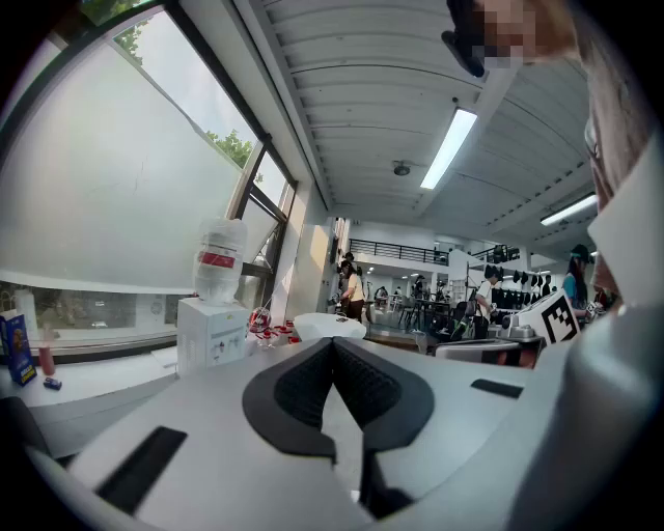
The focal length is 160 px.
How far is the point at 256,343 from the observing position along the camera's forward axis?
1362 mm

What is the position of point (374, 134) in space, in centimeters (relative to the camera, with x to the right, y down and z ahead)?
(52.5, -158.7, 155.8)

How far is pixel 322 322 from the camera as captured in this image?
1420mm

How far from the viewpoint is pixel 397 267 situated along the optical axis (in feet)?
13.660

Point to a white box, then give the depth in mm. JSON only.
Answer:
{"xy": [213, 333], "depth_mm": 610}

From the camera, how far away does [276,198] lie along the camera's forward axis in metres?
2.149

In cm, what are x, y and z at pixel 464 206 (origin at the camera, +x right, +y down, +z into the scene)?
(265.3, -113.7, 246.6)

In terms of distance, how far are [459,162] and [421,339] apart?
3.144 metres

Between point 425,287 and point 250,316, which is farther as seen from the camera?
point 425,287

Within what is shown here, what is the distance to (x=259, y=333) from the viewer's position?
1.611 meters

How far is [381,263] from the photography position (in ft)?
13.813

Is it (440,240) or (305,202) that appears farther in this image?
(440,240)

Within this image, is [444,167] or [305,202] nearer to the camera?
[444,167]

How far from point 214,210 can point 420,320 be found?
4503 millimetres

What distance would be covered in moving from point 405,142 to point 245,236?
2.101 metres

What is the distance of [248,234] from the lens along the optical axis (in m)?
1.692

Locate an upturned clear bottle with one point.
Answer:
[222, 259]

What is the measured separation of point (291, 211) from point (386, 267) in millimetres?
3040

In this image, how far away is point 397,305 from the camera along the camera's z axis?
12.459ft
